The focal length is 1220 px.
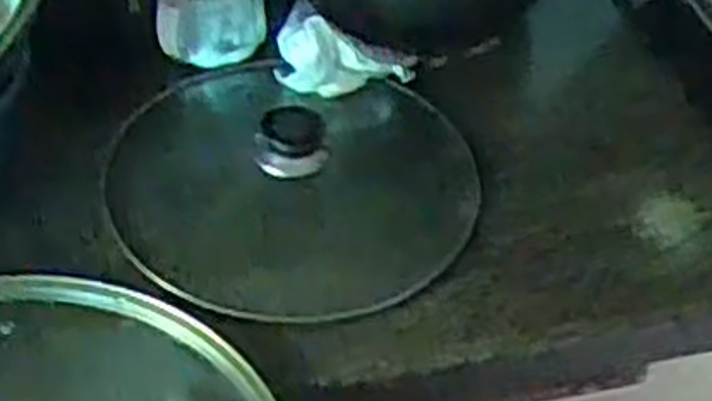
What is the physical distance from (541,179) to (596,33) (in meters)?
0.265

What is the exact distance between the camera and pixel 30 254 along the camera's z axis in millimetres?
767

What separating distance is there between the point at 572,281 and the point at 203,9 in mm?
323

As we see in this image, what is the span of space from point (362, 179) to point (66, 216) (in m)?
0.205

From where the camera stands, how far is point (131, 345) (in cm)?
74.3

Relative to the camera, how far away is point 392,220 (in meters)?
0.844

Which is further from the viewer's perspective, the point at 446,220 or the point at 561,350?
the point at 446,220

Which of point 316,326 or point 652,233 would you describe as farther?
point 652,233

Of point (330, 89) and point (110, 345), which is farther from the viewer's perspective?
point (330, 89)

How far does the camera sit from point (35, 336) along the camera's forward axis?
2.449 ft

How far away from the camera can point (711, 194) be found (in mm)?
891

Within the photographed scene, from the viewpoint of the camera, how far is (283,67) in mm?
889

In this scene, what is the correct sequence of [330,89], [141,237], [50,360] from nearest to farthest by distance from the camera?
[50,360] < [141,237] < [330,89]

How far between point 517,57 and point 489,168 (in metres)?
0.159

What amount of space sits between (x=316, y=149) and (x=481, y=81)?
0.191 meters

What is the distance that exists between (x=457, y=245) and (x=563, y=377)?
113 millimetres

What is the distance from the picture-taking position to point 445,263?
81.5 centimetres

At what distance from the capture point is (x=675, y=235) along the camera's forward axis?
865 mm

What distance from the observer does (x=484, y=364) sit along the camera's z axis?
76.1 cm

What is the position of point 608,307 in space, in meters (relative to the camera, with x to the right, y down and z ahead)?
(0.164, 0.070, 0.808)

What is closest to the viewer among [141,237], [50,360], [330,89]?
[50,360]

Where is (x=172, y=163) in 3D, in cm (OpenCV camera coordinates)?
(-13.2, -2.6, 87.3)

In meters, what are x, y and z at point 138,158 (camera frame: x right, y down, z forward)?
(-0.155, -0.030, 0.864)
